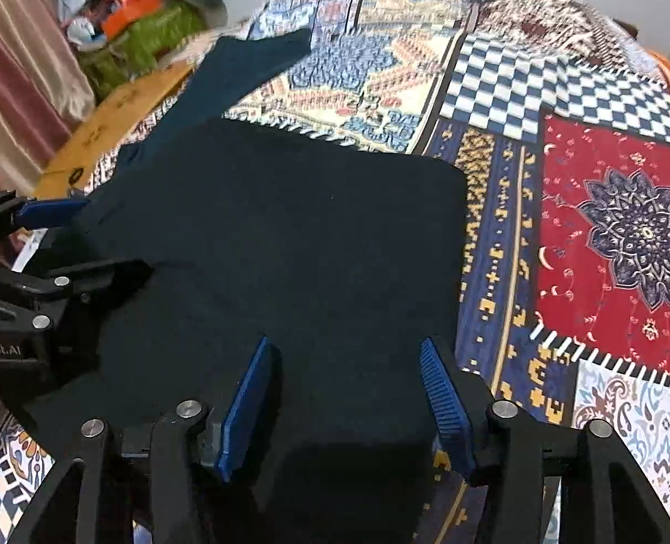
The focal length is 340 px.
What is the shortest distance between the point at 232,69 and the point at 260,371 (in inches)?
19.25

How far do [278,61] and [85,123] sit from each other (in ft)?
2.179

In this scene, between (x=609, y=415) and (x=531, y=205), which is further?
(x=531, y=205)

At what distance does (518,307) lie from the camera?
15.1cm

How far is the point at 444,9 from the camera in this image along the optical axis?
396mm

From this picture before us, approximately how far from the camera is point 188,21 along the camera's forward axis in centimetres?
120.5

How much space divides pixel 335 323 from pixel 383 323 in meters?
0.019

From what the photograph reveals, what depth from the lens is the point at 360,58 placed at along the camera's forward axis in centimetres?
27.9

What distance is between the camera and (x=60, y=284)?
106 mm

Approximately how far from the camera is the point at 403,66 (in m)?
0.266

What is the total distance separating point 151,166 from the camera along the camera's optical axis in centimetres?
20.0

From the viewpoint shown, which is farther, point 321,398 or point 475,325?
point 475,325

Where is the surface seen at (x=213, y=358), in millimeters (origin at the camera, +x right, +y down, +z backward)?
(-48, 34, -126)

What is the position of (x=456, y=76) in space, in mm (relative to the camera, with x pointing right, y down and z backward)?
(108, -175, -255)

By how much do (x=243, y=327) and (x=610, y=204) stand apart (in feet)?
0.833

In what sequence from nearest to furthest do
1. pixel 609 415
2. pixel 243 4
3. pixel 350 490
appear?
pixel 350 490
pixel 609 415
pixel 243 4

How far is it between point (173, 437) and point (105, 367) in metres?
0.089

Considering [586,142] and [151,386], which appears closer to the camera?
[151,386]

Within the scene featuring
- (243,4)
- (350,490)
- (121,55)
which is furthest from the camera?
(243,4)

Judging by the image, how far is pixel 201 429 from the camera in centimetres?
7.1

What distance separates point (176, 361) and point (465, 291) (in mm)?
133

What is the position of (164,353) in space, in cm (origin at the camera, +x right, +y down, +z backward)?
(-7.2, 3.5, -12.8)

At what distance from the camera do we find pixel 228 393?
0.270 feet
